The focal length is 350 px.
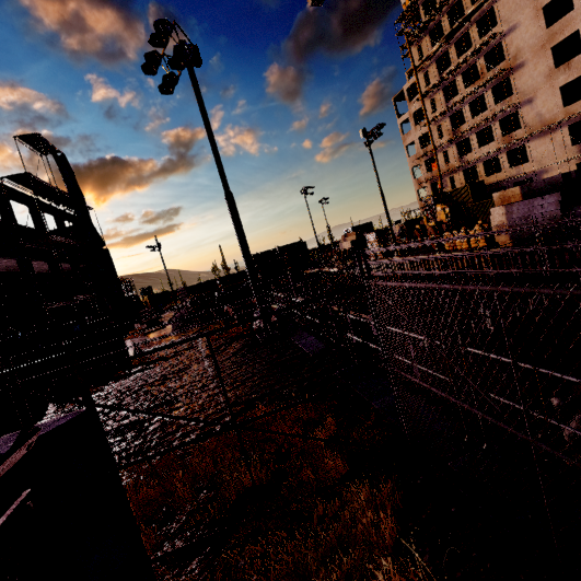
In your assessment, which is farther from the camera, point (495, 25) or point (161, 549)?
point (495, 25)

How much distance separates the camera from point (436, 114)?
51.1m

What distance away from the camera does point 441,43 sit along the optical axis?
146 ft

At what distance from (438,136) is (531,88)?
1626 cm

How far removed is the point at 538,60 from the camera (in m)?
34.7

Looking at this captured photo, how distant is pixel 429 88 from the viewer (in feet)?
159

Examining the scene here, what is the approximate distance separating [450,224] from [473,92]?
98.4ft

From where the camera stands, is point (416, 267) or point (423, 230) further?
point (423, 230)

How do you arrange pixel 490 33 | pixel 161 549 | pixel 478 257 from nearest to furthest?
pixel 161 549 → pixel 478 257 → pixel 490 33

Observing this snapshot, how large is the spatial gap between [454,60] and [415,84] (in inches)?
467

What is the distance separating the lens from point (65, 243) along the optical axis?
25739 millimetres

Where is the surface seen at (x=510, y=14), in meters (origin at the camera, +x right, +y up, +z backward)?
(24.23, 30.41, -35.97)

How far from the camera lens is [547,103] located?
35.2 metres

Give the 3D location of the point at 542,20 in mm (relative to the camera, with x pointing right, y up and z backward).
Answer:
(25672, 27608, -33143)

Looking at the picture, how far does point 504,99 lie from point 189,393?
51674mm

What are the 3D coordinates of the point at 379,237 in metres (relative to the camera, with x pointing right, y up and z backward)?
(8.63, 5.16, -33.14)

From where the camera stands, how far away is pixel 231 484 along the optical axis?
460 cm

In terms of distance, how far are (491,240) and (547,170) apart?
2636 centimetres

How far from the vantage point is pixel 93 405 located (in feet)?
8.01

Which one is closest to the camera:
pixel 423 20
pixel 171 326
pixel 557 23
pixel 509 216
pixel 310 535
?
pixel 310 535

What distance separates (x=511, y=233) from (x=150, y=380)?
18456mm

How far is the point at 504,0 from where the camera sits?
36.0 m
